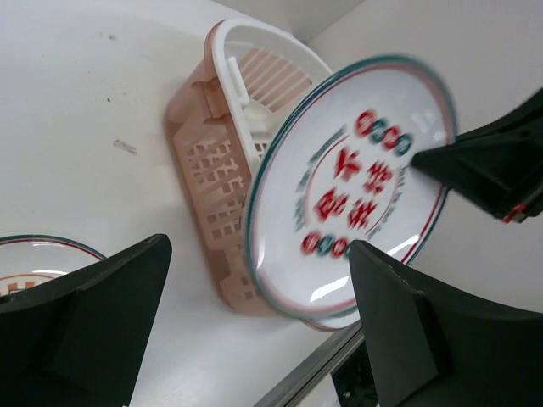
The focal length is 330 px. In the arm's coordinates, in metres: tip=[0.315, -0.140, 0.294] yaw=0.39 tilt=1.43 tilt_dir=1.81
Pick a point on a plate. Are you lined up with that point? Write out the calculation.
Plate: at (336, 182)
Going straight down, the gripper lands at: (63, 315)
Offset right in the image ≈ 0.083 m
Offset up in the image ≈ 0.074 m
Image right, in the arm's axes = (cos(yaw), sin(yaw)) = (cos(0.39), sin(0.39)) = (0.925, 0.380)
Image up, in the arm's axes = (-sin(yaw), cos(yaw)) = (-0.380, 0.925)
Move = offset right × image right + offset up × image up = 0.083 × (0.925, 0.380) + 0.074 × (-0.380, 0.925) = (0.049, 0.100) m
Target = tip + move = (0.315, -0.140) + (0.049, 0.100) = (0.364, -0.040) m
Distance to move = √(0.049² + 0.100²) = 0.111 m
Lined up (within 0.02 m)? 0.111 ≥ 0.02, so no
